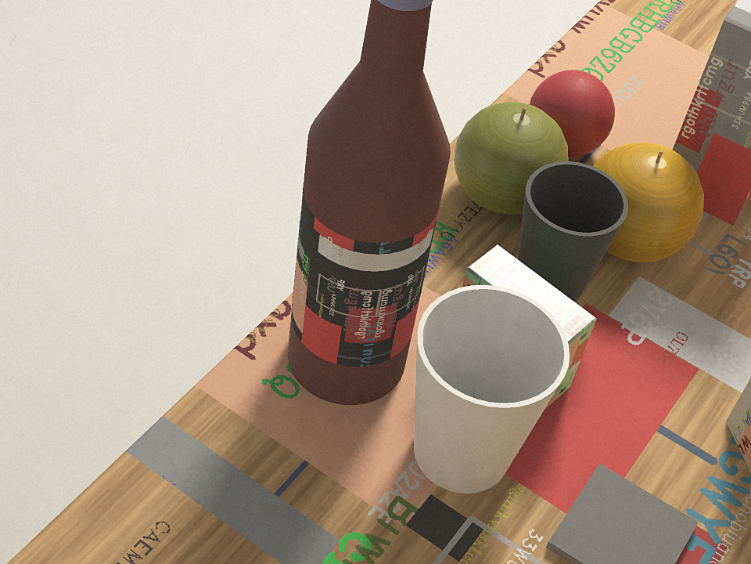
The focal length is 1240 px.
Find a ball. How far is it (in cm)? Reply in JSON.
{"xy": [577, 108], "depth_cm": 89.6}
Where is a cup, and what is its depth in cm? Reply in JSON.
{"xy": [573, 209], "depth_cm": 84.0}
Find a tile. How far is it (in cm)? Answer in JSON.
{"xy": [620, 525], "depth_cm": 73.1}
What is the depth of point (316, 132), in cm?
64.6
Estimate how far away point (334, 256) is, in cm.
67.6
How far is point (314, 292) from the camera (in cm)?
70.9
